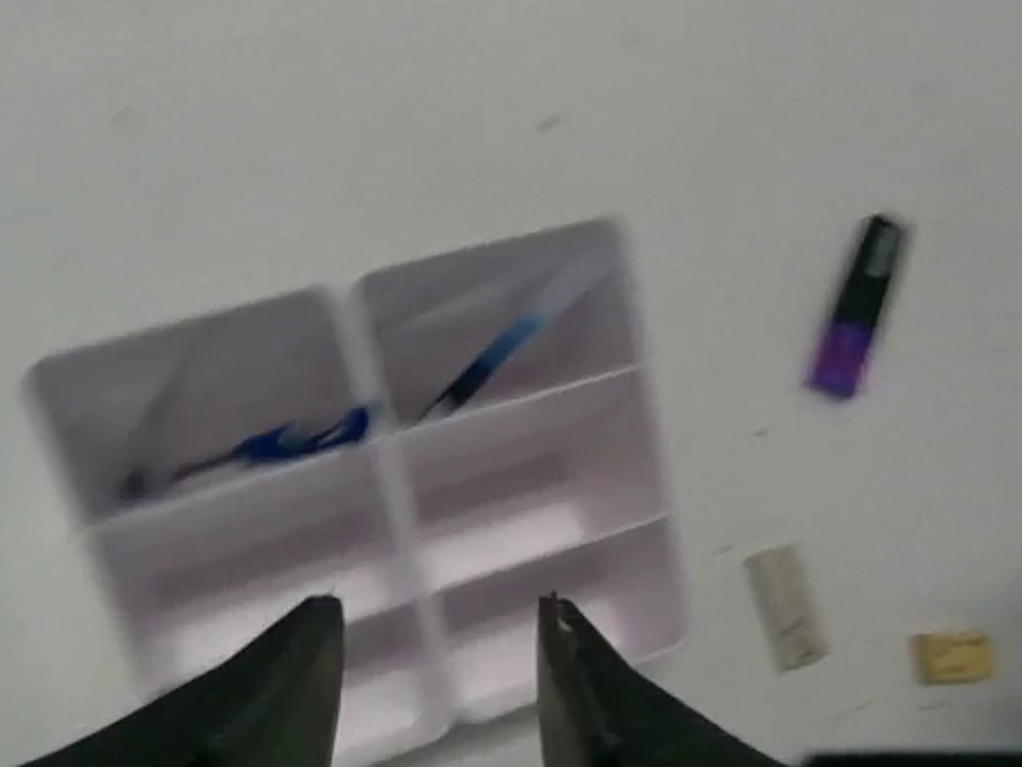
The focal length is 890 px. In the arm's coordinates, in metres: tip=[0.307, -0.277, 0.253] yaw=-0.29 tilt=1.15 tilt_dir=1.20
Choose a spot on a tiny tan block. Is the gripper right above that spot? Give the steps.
Tiny tan block: pixel (948, 655)
Where the gripper would land: (361, 698)
Error right in the picture ≈ 0.274 m
Error up in the picture ≈ 0.022 m
Picture right, in the arm's axes = (cos(yaw), sin(yaw)) = (cos(-0.29), sin(-0.29)) = (0.958, -0.286)
Picture up, in the arm's axes = (-sin(yaw), cos(yaw)) = (0.286, 0.958)
Move = error right × picture right + error up × picture up = 0.274 × (0.958, -0.286) + 0.022 × (0.286, 0.958) = (0.269, -0.057) m
Goal = tip + move = (0.307, -0.277) + (0.269, -0.057) = (0.576, -0.334) m
Distance to move = √(0.269² + (-0.057)²) = 0.275 m
Lined up (within 0.02 m)? 0.275 ≥ 0.02, so no
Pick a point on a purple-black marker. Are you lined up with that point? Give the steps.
Purple-black marker: pixel (838, 371)
Where the gripper would land: (361, 698)
Error right in the picture ≈ 0.227 m
Error up in the picture ≈ 0.160 m
Picture right, in the arm's axes = (cos(yaw), sin(yaw)) = (cos(-0.29), sin(-0.29)) = (0.958, -0.286)
Picture up, in the arm's axes = (-sin(yaw), cos(yaw)) = (0.286, 0.958)
Move = error right × picture right + error up × picture up = 0.227 × (0.958, -0.286) + 0.160 × (0.286, 0.958) = (0.263, 0.088) m
Goal = tip + move = (0.307, -0.277) + (0.263, 0.088) = (0.570, -0.189) m
Distance to move = √(0.263² + 0.088²) = 0.277 m
Lined up (within 0.02 m)? 0.277 ≥ 0.02, so no
